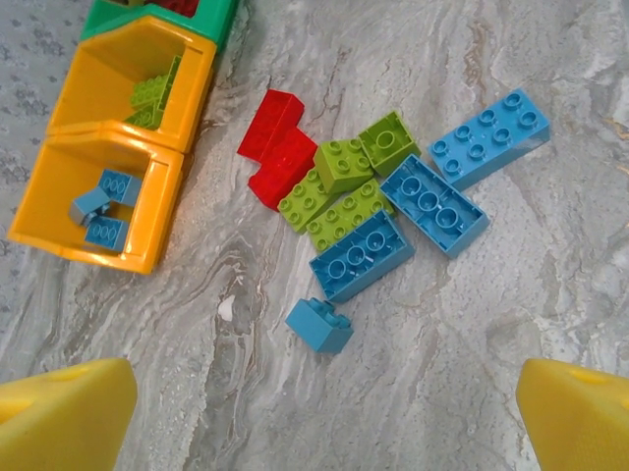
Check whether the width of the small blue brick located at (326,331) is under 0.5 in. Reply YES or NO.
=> NO.
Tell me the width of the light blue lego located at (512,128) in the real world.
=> 3.5 cm
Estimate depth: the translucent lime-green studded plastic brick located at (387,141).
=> The camera is 27.0 cm from the translucent lime-green studded plastic brick located at (387,141).
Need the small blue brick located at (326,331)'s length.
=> around 4.2 cm
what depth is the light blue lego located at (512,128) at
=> Approximately 22.7 cm.
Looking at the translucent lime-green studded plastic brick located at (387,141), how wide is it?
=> About 3.3 cm across.
